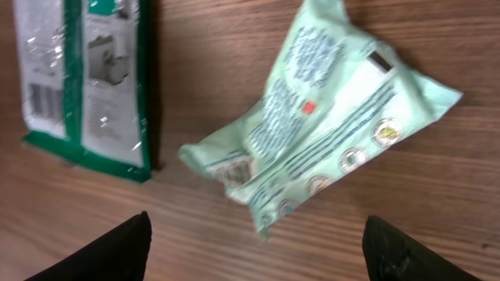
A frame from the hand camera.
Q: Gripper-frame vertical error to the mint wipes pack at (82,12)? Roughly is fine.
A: 65 mm up
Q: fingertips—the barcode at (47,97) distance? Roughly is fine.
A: 229 mm
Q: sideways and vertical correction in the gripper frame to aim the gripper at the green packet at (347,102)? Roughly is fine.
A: 40 mm to the right, 31 mm up
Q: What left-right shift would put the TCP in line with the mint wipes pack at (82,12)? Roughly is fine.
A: 126 mm to the left
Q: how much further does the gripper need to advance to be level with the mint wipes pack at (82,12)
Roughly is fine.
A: 140 mm
